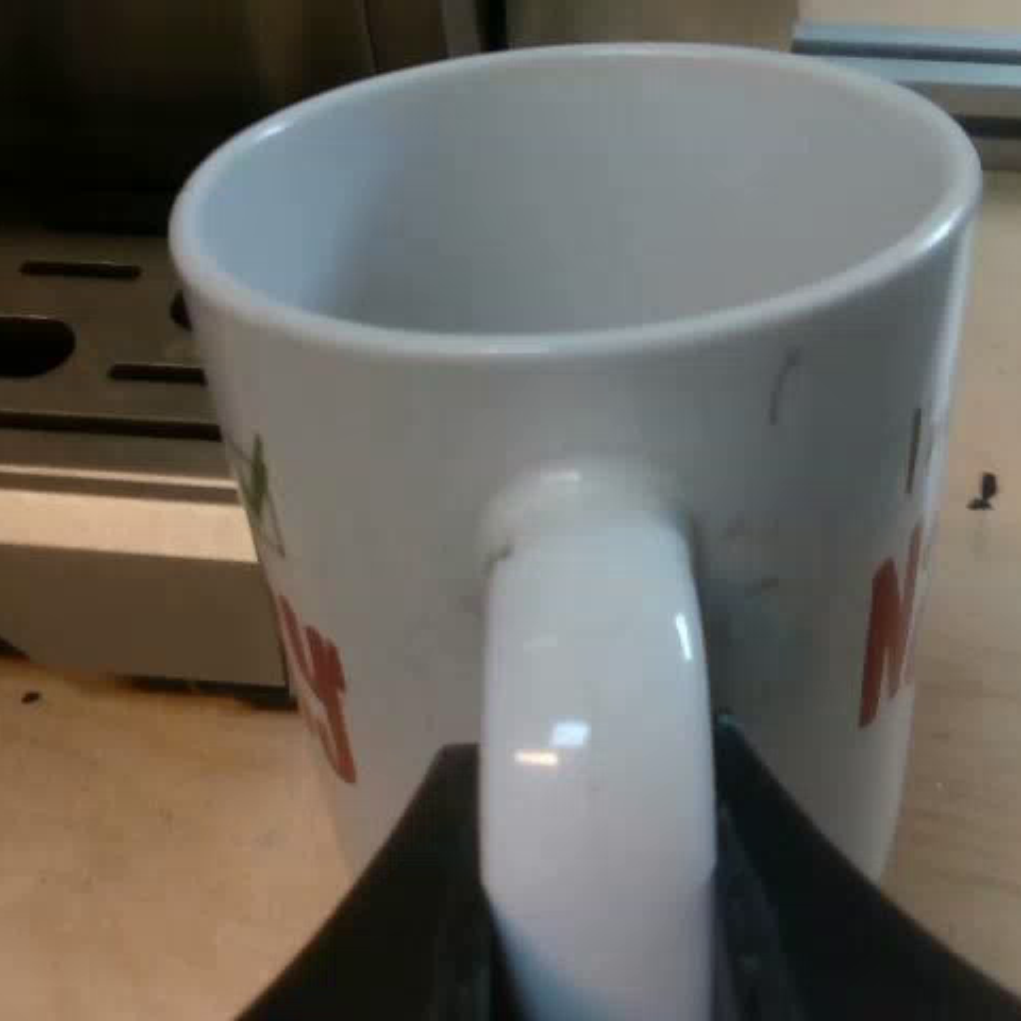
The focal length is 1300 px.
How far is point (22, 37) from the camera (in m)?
0.315
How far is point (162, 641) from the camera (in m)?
0.287
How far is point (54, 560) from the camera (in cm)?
27.4
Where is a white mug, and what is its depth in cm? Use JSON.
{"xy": [613, 405], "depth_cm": 11.0}
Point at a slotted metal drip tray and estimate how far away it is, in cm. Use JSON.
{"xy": [52, 509], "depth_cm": 27.5}
